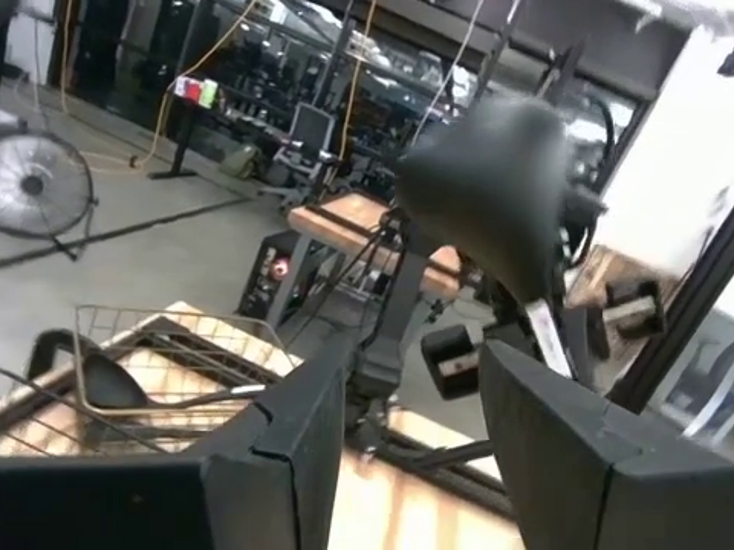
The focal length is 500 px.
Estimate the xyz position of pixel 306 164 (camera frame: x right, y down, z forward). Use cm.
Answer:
(-57.0, -104.5, 469.0)

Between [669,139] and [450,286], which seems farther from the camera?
[669,139]

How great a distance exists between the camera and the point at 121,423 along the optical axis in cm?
63.3

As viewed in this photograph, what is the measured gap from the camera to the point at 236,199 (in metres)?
4.925

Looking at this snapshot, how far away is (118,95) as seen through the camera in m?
5.005

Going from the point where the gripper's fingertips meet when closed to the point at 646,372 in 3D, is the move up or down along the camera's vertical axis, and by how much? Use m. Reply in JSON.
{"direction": "down", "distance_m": 0.121}

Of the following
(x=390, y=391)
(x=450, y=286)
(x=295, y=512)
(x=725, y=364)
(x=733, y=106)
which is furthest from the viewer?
(x=733, y=106)

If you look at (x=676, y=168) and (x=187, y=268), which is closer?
(x=187, y=268)

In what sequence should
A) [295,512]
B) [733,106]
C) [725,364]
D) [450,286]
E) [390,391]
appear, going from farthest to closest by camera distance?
[733,106] > [725,364] > [450,286] > [390,391] > [295,512]

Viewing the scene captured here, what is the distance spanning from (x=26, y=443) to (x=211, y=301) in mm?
2390

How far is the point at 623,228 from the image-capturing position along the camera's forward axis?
484.5 centimetres

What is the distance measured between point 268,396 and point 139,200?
4175 millimetres

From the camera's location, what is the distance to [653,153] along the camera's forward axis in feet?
15.324

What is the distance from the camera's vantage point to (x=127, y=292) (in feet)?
8.598

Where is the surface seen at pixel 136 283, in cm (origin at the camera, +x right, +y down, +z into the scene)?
(-127.9, 4.7, 275.5)

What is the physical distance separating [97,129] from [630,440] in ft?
18.689

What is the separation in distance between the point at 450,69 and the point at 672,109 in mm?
2107

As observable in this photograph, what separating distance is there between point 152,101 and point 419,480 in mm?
5184

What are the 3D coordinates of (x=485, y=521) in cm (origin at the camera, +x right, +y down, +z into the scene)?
(18.7, 38.9, 77.0)

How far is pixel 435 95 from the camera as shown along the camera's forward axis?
4.908m

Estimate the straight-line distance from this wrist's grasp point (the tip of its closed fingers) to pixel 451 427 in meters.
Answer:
2.784

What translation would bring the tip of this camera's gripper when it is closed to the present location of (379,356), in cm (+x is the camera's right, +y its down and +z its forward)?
(0.9, 10.8, 66.5)

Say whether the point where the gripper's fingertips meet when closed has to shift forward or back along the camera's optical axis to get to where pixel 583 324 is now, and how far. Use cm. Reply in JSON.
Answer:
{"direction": "forward", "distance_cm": 25.1}

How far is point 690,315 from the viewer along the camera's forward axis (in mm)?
676

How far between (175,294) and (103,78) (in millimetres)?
3382

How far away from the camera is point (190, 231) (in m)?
3.724

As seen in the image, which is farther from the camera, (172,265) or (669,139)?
(669,139)
